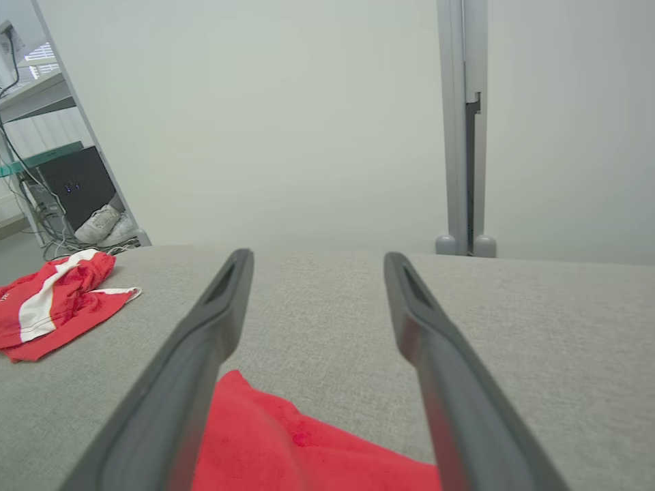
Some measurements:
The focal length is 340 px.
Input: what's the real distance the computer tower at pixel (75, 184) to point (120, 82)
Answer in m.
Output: ~1.39 metres
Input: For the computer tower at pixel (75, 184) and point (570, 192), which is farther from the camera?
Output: The computer tower at pixel (75, 184)
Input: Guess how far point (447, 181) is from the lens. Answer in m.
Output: ~0.61 metres
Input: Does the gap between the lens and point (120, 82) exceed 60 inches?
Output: No
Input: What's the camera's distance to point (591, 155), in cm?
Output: ~50 centimetres
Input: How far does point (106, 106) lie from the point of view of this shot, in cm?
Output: ~88 centimetres
